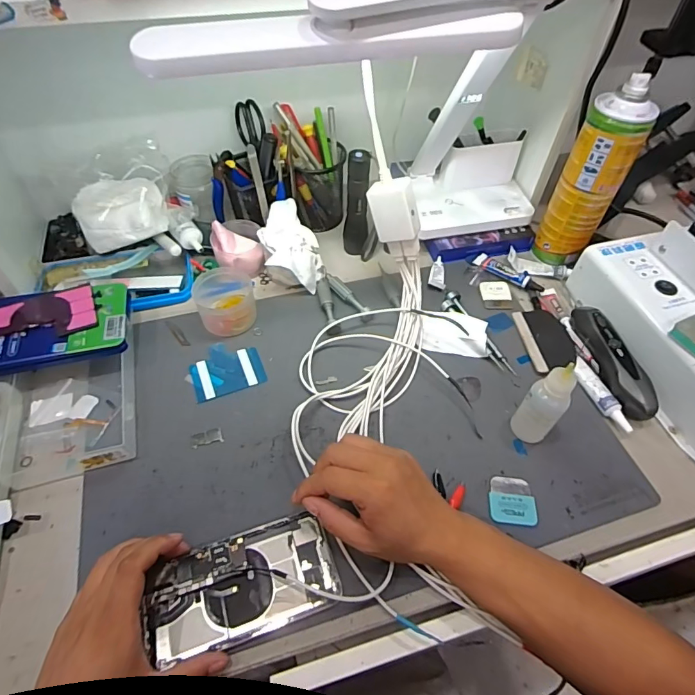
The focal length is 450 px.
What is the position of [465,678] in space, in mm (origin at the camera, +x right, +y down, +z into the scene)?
(267, 745, 1014)

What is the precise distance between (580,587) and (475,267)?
37.9 cm

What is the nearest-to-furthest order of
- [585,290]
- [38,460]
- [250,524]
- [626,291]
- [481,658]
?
[250,524]
[38,460]
[626,291]
[585,290]
[481,658]

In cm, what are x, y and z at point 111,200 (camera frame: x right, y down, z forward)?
(-28.6, -17.7, 54.4)

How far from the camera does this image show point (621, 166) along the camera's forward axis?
49.6 centimetres

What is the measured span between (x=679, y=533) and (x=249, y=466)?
404mm

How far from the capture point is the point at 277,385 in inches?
18.74

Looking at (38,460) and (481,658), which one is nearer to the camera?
(38,460)

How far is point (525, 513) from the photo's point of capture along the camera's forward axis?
39.7cm

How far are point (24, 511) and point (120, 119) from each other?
50.7 centimetres

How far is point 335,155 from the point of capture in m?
0.612

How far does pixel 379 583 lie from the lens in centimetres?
35.7

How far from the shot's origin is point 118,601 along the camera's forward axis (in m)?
0.310

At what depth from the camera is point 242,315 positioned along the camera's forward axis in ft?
1.704

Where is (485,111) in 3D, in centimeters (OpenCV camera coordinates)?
(20.0, -34.3, 65.6)

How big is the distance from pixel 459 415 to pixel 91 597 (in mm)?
346

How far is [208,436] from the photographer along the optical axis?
43.9cm

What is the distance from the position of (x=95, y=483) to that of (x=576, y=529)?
43.3cm

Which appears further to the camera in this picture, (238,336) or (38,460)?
(238,336)

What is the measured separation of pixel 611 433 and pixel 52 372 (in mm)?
583

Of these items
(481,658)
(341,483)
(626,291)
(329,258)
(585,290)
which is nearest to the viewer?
(341,483)

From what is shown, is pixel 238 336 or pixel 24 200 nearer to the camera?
pixel 238 336

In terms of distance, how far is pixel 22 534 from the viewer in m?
0.389
